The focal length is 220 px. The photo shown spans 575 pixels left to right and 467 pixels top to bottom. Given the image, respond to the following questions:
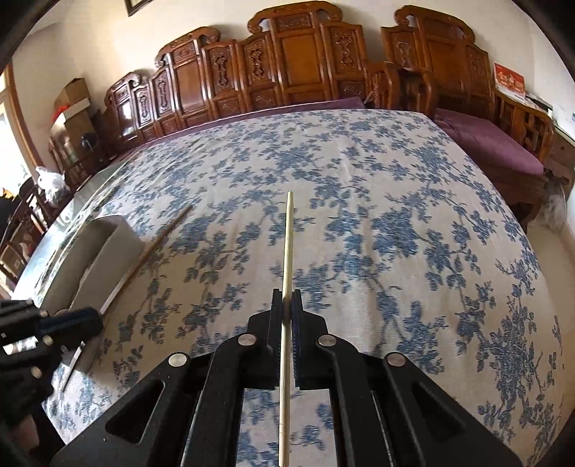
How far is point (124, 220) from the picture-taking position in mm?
224

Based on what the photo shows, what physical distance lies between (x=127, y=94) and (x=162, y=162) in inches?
58.19

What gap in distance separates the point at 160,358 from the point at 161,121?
1.636 metres

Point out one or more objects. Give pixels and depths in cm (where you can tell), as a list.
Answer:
- pale chopstick (288,244)
- flowered cloth (377,216): 22.0 cm

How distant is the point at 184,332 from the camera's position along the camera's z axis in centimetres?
16.9

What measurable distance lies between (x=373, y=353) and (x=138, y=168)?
0.695m

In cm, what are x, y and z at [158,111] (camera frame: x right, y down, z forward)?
(-90.7, -93.2, 117.8)

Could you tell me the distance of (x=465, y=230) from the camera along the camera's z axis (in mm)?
182

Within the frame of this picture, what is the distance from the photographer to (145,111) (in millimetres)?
1188

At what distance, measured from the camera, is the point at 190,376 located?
0.205ft

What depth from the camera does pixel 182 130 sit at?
1.203m

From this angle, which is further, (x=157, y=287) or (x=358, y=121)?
(x=358, y=121)

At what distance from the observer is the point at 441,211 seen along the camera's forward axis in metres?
0.206

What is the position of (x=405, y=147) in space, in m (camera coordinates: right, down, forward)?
(0.205, -0.163, 0.315)

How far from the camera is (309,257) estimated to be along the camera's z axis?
20.1cm

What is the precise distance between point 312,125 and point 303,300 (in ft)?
1.319

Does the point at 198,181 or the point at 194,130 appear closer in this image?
the point at 198,181

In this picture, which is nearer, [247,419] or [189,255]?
[247,419]
